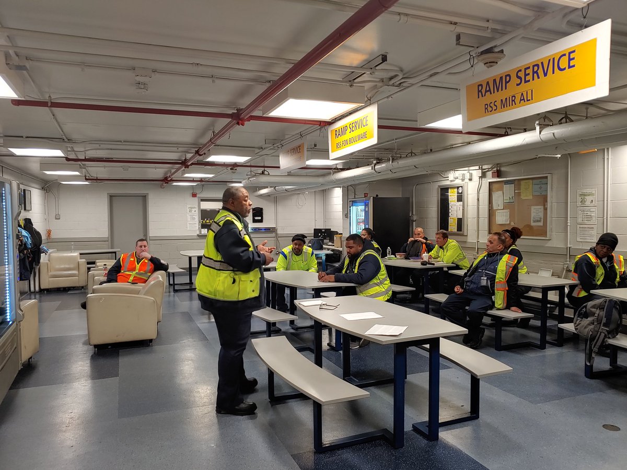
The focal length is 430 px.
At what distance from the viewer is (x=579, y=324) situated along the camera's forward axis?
413 centimetres

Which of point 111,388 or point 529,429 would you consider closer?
point 529,429

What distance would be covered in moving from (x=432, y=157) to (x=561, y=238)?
2.29m

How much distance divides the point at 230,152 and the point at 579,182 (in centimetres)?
509

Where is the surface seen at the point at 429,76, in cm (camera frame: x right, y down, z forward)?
(101, -138, 373)

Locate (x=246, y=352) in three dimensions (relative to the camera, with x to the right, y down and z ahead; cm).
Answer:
(-73, 129, 474)

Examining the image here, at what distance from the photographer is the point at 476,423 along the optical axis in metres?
3.10

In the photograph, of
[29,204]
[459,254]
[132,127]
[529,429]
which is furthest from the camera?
[29,204]

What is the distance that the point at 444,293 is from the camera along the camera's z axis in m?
7.71

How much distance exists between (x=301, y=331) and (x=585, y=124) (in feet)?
13.0

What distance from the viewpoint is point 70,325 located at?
6.14 m

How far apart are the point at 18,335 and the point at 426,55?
4394 mm

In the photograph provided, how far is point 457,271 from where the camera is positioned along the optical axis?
6605 millimetres

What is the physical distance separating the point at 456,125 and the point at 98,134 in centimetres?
505

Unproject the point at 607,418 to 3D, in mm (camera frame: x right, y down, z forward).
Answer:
(2180, 1362, 3186)

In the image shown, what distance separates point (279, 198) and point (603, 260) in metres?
10.4

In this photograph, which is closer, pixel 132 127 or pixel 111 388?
pixel 111 388

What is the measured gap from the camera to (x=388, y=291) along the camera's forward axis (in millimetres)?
5000

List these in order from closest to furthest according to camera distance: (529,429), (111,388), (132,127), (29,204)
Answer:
1. (529,429)
2. (111,388)
3. (132,127)
4. (29,204)

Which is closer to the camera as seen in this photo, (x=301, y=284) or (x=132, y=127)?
(x=301, y=284)

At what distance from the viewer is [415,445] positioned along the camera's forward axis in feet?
9.21

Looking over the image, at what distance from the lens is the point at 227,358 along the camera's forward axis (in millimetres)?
3168

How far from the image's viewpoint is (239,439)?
290cm
